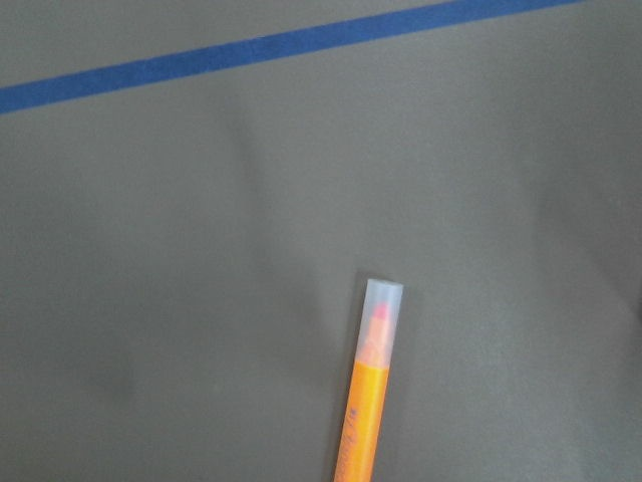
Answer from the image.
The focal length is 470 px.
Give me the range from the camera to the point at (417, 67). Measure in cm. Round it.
The camera is 21 cm from the point at (417, 67).
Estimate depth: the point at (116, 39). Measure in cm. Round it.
It's roughly 19 cm from the lens.
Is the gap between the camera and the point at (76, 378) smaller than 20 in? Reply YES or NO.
YES
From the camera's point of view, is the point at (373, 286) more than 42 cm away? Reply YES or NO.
NO
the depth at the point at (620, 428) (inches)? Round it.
The camera is 9 in from the point at (620, 428).
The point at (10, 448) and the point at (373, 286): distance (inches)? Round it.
That's roughly 7 in.
